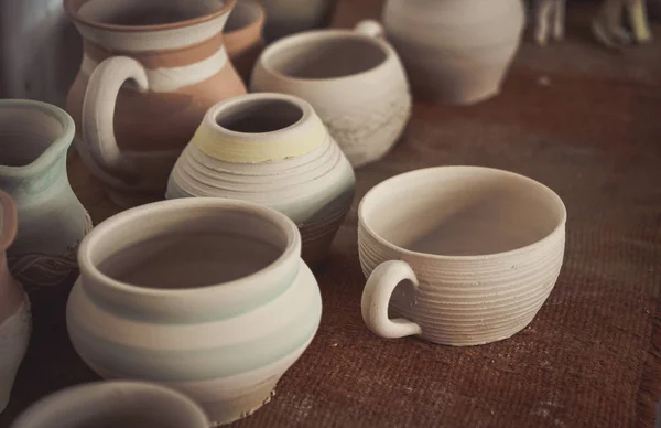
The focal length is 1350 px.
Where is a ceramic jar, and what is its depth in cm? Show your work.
Pixel: (195, 301)
Edges: (74, 286), (318, 314)
Size in pixels = √((318 − 74)² + (314 − 286)²) = 246 px
Actual size ≈ 13.1 cm
Distance from the camera = focal length × actual size / size in pixels = 1350 × 13.1 / 246 = 71.9 cm
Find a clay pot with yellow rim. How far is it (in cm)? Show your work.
Pixel: (270, 166)
Edges: (197, 130), (351, 201)
Size in pixels = √((351 − 197)² + (201 − 130)²) = 170 px
Actual size ≈ 10.6 cm
Distance from the camera = focal length × actual size / size in pixels = 1350 × 10.6 / 170 = 84.2 cm
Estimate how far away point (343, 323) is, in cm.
84.8
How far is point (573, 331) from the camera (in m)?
0.838
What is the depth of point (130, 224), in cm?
76.4
